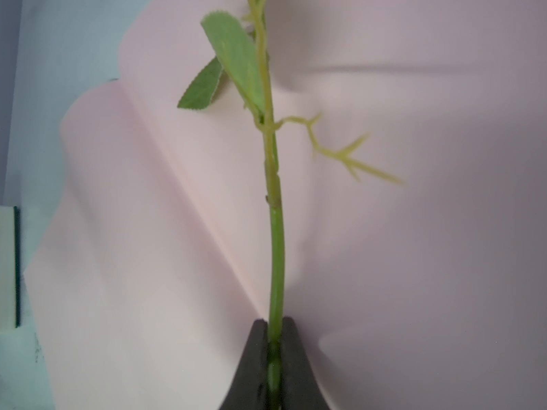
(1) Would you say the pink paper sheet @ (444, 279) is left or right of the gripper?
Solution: Right
